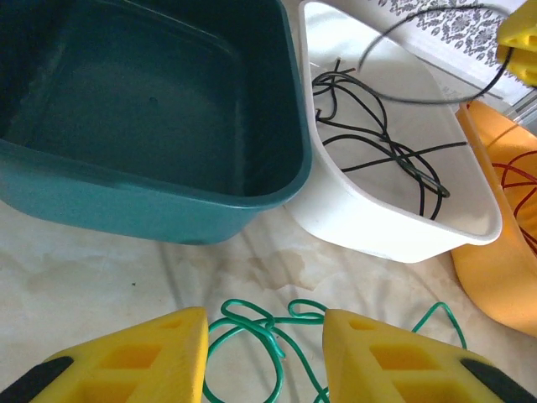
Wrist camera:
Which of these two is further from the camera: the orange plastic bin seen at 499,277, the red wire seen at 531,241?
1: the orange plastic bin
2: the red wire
2: the red wire
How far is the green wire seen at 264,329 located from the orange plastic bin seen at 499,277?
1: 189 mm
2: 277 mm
1: 189 mm
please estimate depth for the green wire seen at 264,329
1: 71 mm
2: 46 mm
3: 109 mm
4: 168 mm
4: 168 mm
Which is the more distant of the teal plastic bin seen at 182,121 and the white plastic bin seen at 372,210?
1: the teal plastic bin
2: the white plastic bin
1: the teal plastic bin
